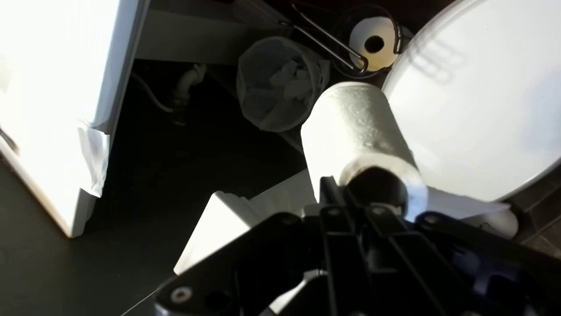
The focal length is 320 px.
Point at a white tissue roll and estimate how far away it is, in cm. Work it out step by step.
Pixel: (374, 26)
Opposite edges: (368, 18), (377, 70)
Span in pixels = √((377 - 368)² + (70 - 18)²) = 53 px
Actual span ≈ 12.8 cm
Distance from the camera = focal length × actual span / span in pixels = 320 × 12.8 / 53 = 77.3 cm
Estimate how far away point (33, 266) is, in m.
0.498
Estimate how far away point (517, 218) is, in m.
0.938
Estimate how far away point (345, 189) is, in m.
0.158
